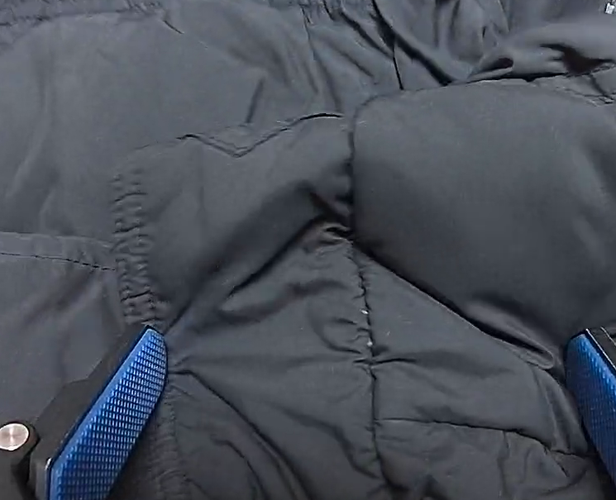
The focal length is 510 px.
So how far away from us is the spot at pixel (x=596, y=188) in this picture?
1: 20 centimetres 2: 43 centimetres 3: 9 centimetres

3: 9 centimetres

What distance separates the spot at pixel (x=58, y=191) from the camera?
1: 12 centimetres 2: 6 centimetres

1: 12 centimetres

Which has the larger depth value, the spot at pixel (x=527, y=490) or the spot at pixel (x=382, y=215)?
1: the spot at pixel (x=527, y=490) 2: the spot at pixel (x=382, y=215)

2: the spot at pixel (x=382, y=215)

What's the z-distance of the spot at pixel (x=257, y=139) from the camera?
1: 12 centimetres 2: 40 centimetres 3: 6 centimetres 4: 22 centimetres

1: 12 centimetres

